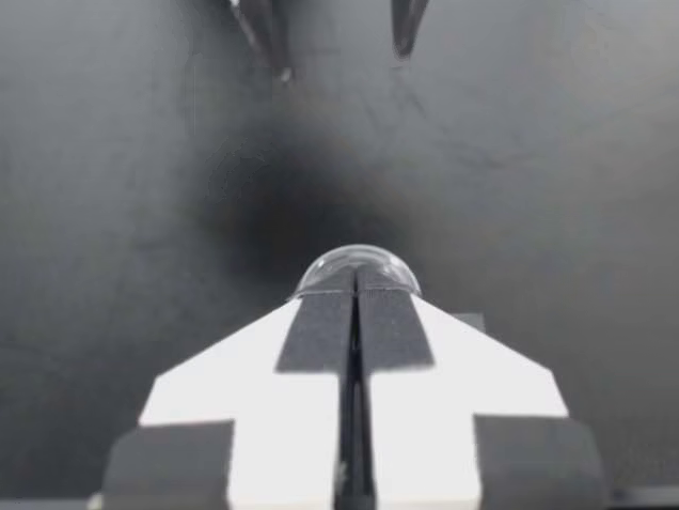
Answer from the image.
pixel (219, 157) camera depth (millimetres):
305
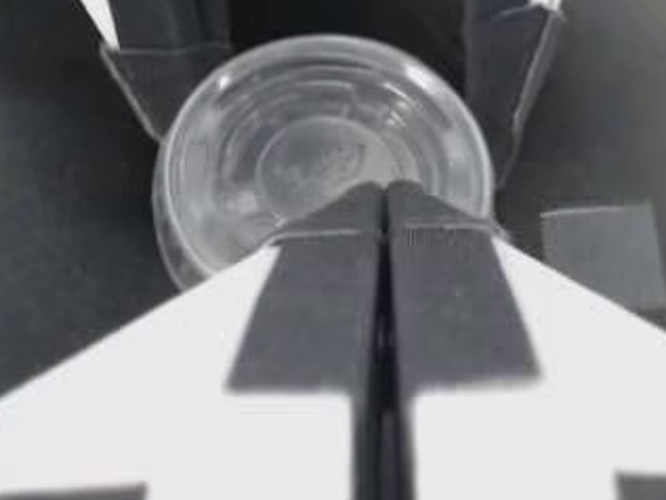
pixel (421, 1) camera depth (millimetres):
221
